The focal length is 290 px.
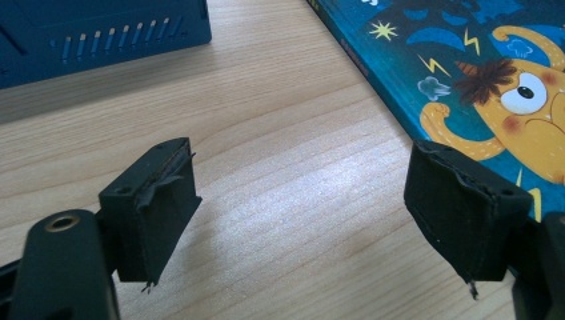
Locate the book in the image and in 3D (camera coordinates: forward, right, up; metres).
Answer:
(481, 80), at (0.158, 0.110, 0.044)

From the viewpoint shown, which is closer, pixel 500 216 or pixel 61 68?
pixel 500 216

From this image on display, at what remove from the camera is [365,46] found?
16.5 cm

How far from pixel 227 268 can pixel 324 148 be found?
0.069m

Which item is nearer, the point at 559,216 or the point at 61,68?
the point at 559,216

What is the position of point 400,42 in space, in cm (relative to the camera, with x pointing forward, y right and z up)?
(16.8, 6.9, 6.9)

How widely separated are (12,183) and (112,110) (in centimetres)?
5.0

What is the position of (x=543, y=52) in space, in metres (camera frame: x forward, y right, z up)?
(0.172, 0.156, 0.064)

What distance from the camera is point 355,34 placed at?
6.67 inches

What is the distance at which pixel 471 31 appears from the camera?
6.98 inches

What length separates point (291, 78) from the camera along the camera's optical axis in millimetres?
159

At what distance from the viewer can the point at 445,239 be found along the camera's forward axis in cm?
8.2

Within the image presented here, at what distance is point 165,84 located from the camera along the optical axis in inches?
5.90

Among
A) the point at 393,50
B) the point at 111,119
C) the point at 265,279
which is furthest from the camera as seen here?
the point at 393,50

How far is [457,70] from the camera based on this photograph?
0.160 meters

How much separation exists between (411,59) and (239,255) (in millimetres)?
139

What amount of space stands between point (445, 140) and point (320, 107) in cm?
6.2

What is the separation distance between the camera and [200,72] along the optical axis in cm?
15.6
